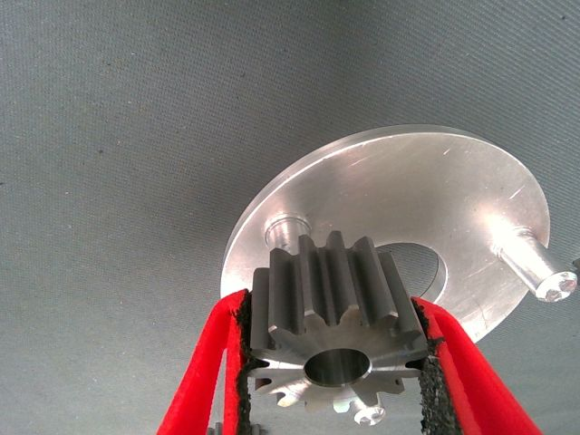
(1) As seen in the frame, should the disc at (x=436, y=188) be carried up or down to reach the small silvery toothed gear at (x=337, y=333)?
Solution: down
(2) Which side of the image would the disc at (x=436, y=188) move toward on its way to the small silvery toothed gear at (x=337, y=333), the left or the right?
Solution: left
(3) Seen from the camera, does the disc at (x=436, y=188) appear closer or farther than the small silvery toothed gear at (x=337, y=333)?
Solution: farther
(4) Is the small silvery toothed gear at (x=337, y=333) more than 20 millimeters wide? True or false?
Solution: True
